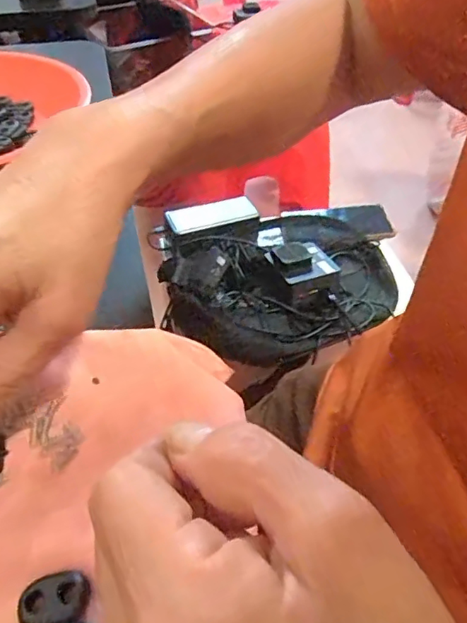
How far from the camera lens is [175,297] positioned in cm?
65.0

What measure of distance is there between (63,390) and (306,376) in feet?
0.821

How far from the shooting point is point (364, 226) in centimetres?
75.5

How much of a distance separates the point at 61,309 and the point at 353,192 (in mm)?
1488

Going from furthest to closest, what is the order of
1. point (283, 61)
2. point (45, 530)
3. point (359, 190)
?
1. point (359, 190)
2. point (283, 61)
3. point (45, 530)

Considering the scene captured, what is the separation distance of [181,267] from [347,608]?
0.567 metres

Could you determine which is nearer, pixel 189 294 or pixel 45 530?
pixel 45 530

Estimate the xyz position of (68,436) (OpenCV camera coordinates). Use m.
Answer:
(-0.067, 0.050, 0.220)

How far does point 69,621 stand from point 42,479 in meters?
0.053

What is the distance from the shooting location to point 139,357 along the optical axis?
24.6 cm

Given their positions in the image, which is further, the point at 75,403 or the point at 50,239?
the point at 75,403

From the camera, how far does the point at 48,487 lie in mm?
205

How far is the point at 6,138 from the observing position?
35.4cm

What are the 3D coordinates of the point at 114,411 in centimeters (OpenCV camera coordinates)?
(-5.1, 4.2, 23.0)

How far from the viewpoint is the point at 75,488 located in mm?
204

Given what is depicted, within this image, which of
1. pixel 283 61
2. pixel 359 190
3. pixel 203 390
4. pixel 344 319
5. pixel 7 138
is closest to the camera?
pixel 203 390

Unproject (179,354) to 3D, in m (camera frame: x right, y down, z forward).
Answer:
(-0.025, 0.019, 0.249)

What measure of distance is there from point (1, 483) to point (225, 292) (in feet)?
1.542

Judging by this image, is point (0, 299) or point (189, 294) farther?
point (189, 294)

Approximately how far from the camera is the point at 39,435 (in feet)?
0.721

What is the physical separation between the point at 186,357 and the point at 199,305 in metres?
0.402

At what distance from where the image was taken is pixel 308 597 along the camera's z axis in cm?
12.2

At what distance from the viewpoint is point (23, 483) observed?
0.206 m
